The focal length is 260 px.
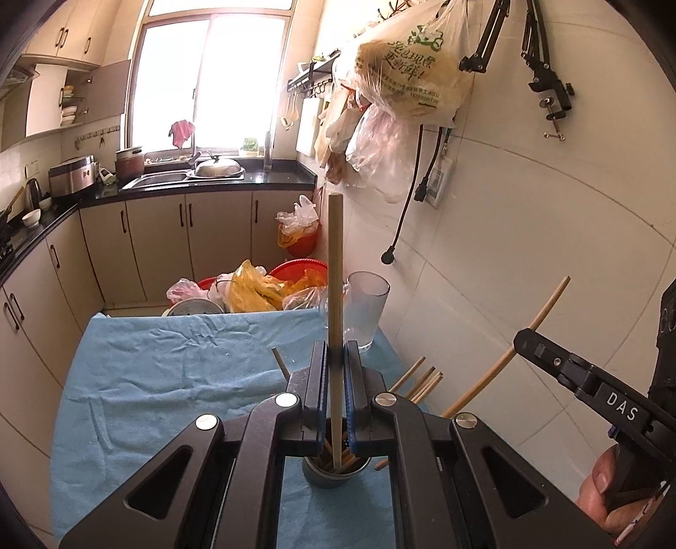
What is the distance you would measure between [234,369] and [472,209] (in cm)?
54.7

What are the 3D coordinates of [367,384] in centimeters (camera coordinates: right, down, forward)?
(1.1, 3.7, 8.8)

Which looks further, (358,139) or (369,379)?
(358,139)

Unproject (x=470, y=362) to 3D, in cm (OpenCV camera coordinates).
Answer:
(28.0, 16.9, 46.9)

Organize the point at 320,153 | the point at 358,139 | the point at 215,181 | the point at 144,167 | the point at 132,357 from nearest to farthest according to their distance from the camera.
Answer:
the point at 132,357 < the point at 358,139 < the point at 320,153 < the point at 215,181 < the point at 144,167

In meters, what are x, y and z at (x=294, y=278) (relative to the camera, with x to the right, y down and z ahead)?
(-0.160, -0.014, 0.991)

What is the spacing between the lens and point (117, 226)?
3.431 ft

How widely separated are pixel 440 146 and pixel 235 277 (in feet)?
2.318

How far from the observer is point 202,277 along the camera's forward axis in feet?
4.694

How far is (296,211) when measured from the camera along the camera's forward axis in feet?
3.858

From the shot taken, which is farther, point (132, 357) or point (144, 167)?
point (144, 167)

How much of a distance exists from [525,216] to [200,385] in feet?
2.044

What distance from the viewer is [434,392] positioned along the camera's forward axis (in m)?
0.575

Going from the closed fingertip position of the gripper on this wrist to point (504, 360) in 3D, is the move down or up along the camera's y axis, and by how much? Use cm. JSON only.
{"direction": "down", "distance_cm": 2.0}

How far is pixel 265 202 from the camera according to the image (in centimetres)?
132.3

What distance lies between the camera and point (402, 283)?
698 mm

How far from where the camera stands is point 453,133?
0.448 metres

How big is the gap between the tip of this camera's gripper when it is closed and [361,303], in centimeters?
33.8

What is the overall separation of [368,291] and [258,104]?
1.708 m

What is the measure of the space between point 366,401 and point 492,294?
0.443 metres

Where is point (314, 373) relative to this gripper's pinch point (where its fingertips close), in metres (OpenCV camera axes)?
(-0.008, 0.001, -0.035)

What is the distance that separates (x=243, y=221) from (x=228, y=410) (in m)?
1.167

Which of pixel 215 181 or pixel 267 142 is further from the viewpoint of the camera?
pixel 267 142

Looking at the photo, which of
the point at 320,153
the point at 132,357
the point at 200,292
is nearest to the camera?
the point at 132,357

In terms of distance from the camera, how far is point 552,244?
29.3 centimetres

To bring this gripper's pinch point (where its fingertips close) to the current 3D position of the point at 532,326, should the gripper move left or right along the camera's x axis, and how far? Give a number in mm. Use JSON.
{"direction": "right", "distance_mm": 139}

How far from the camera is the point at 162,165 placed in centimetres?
137.4
